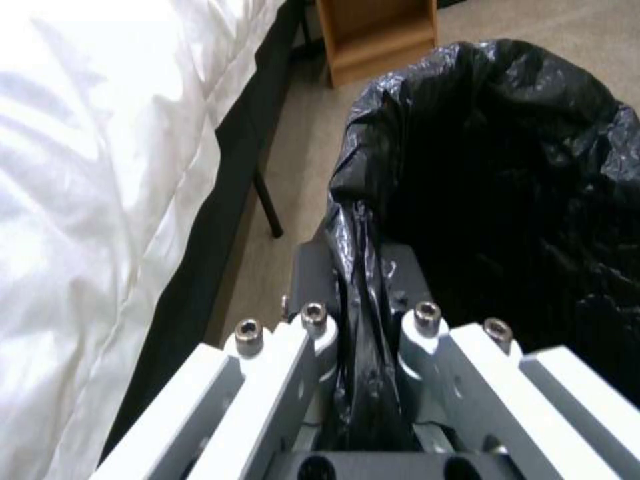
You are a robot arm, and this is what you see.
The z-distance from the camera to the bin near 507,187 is 17 cm.
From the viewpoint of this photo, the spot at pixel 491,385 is 7 cm away.
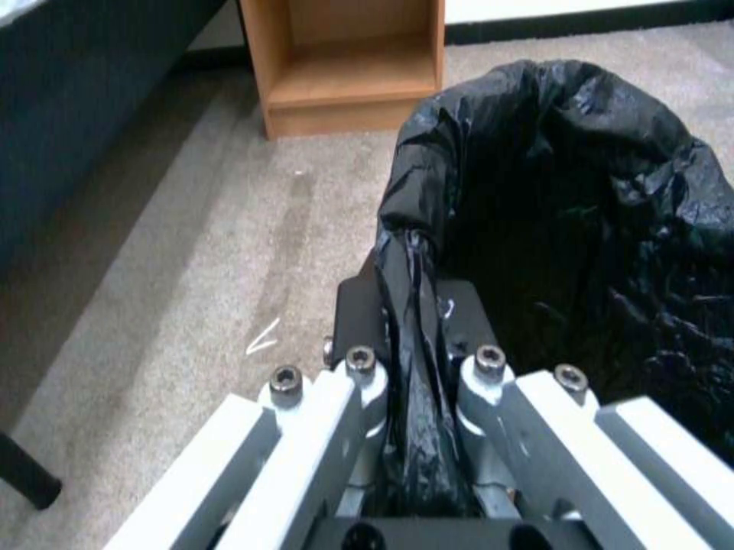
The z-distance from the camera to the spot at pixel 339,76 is 89 cm.
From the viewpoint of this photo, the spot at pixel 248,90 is 107 cm away.
